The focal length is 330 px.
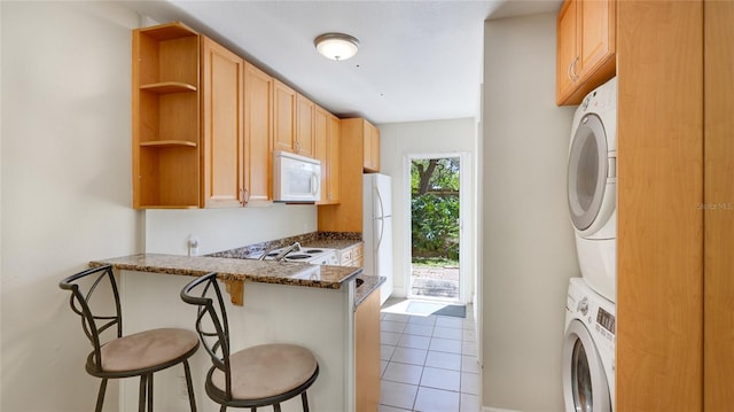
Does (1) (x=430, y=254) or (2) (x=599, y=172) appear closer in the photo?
(2) (x=599, y=172)

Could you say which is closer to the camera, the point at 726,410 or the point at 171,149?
the point at 726,410

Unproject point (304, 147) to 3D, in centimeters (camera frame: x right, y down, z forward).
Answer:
(-63, -59, 331)

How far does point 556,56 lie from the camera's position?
2000 mm

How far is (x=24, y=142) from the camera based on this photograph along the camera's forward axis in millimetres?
1514

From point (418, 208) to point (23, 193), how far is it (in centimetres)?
405

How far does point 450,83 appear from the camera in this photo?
3.10 meters

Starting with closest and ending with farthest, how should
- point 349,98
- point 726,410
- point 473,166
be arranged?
point 726,410 < point 349,98 < point 473,166

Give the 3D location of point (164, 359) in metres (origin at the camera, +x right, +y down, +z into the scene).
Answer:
(-0.89, 0.68, 1.45)

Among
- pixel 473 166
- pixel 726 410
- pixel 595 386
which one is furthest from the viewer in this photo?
pixel 473 166

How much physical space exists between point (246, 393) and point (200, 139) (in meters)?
1.51

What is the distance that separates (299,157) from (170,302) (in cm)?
161

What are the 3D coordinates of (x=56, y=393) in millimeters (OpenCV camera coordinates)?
(-1545, 931, 1639)

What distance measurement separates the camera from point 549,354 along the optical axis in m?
2.02

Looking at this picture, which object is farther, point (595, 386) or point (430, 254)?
point (430, 254)

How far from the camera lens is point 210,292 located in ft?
5.80

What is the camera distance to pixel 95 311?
1796 mm

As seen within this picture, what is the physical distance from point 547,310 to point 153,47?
116 inches

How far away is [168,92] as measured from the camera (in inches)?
81.9

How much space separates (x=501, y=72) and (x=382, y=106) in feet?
6.34

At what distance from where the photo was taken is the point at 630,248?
1.32 meters

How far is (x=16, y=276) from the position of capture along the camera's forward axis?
1.49 metres

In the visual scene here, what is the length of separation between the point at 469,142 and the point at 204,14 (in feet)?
11.2
